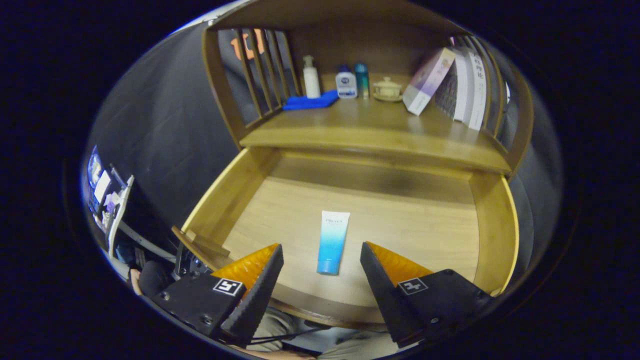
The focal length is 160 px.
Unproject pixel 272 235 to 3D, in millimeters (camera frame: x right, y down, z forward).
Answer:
(-93, 109, 261)

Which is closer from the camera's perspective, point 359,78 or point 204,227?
point 204,227

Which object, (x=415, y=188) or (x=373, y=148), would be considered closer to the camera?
(x=373, y=148)

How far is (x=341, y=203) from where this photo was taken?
0.969ft

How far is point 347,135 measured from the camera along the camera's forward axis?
0.804ft

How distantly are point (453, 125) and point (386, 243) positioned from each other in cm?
30.4

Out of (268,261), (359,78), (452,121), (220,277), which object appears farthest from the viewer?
(359,78)

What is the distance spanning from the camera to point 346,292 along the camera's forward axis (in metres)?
0.18

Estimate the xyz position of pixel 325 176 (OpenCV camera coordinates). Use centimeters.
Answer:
(0.2, -1.5, 35.2)

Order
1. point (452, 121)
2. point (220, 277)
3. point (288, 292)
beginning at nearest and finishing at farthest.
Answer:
point (220, 277) → point (288, 292) → point (452, 121)

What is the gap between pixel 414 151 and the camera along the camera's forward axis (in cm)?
19.2

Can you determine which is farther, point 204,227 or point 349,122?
point 349,122

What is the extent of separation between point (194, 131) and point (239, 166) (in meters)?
0.79

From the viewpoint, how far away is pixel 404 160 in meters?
0.32

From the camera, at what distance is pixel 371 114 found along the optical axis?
30.4cm

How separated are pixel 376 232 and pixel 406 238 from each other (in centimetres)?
5.4

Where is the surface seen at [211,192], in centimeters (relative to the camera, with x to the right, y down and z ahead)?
(-19.9, 2.0, 23.1)

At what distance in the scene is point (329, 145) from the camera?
23.5 cm

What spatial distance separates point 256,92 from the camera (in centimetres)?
30.9

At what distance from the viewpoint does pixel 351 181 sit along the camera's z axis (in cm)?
33.3

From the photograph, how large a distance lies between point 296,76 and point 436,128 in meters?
0.46

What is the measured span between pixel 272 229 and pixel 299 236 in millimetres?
54

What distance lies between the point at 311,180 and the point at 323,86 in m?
0.37
